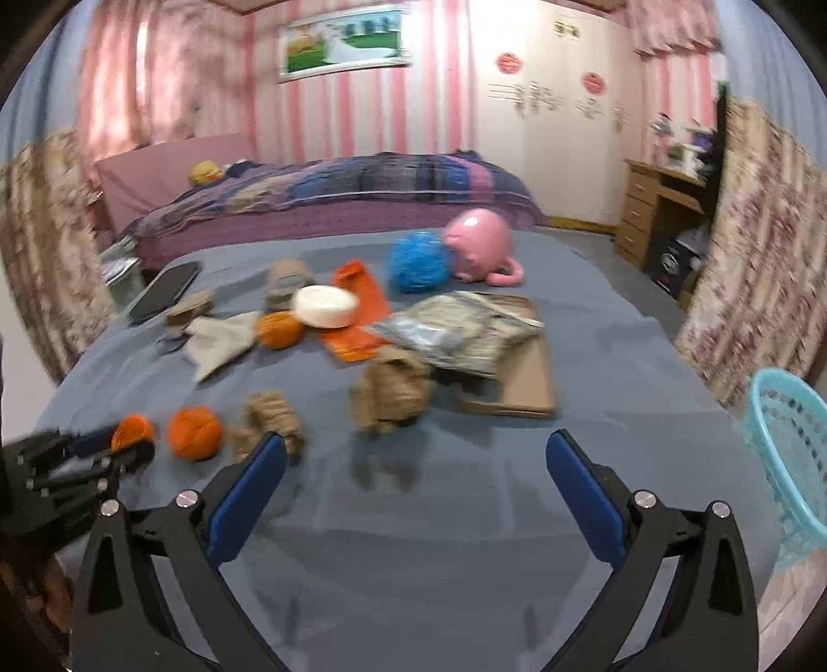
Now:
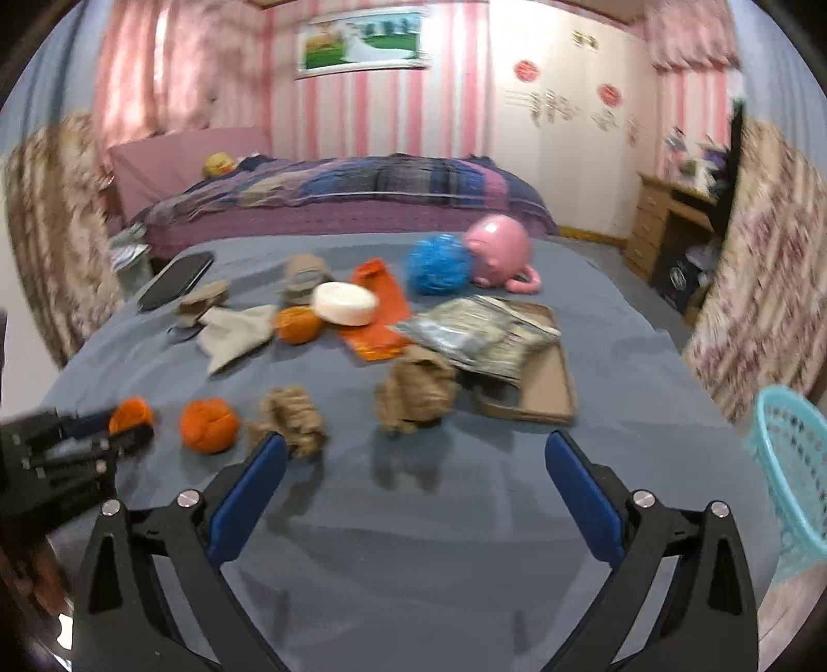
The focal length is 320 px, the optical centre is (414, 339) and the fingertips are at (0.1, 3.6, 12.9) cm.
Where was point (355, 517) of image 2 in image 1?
[334, 518]
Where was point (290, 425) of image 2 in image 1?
[266, 429]
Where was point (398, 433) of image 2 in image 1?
[376, 433]
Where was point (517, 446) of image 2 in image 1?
[497, 442]
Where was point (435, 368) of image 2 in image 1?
[407, 367]
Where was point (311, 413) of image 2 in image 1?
[288, 417]
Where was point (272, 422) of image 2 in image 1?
[252, 427]
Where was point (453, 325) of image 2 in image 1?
[430, 322]
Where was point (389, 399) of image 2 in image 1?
[363, 400]
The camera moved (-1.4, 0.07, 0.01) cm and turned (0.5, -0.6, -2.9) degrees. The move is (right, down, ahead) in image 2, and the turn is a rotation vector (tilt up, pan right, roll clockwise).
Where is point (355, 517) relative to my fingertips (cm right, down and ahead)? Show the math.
Same point in image 1: (334, 518)
Lens distortion: too large to triangulate
Depth ≈ 14.1 cm
Right of the camera ≈ -3.0 cm
Down from the camera ≈ 9.0 cm
Offset = (right, down, depth) - fingertips = (-3.0, 9.0, 14.1) - (0.1, 3.6, 12.9) = (-3.1, 5.4, 1.2) cm
Between the fingers? no
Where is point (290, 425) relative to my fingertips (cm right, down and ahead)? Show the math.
Same point in image 1: (266, 429)
Lens distortion: too large to triangulate
Depth ≈ 15.3 cm
Right of the camera ≈ -6.5 cm
Down from the camera ≈ 4.5 cm
Offset = (right, down, depth) - fingertips = (-6.5, 4.5, 15.3) - (0.1, 3.6, 12.9) = (-6.6, 0.9, 2.4) cm
Between the fingers? no
